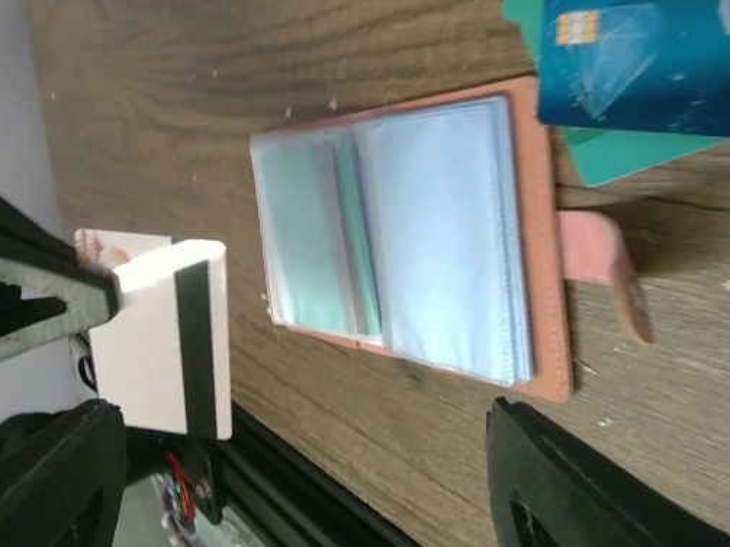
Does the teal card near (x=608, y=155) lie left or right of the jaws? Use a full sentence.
With respect to the fingers, the teal card near (x=608, y=155) is located on the right.

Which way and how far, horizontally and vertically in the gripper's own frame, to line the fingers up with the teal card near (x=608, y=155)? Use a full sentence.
Aligning the claw with the teal card near (x=608, y=155) in the gripper's own frame takes 0.085 metres to the right and 0.023 metres up.

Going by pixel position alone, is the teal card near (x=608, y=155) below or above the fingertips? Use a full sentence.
The teal card near (x=608, y=155) appears above the fingertips in the photo.

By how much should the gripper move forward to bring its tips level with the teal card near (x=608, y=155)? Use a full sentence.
The forward distance from the fingertips along the approach axis to the teal card near (x=608, y=155) is 0.082 metres.

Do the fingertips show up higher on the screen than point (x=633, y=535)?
Yes.

